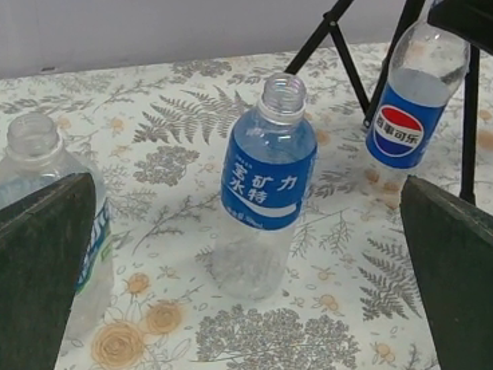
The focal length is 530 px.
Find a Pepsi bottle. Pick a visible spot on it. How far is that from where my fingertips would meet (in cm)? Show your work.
Where the fingertips would meet: pixel (248, 189), depth ≈ 14.9 cm
Pepsi bottle: pixel (429, 66), depth ≈ 43.5 cm
Forward = object depth - fingertip depth = 43.5 - 14.9 = 28.6 cm
Right of the fingertips ≈ 14.7 cm
Down from the fingertips ≈ -6.7 cm
Straight-line distance = sqrt(forward^2 + right^2 + down^2) = sqrt(28.6^2 + 14.7^2 + (-6.7)^2) = 32.8 cm
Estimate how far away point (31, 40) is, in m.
0.625
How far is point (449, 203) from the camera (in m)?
0.122
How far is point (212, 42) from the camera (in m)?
0.720
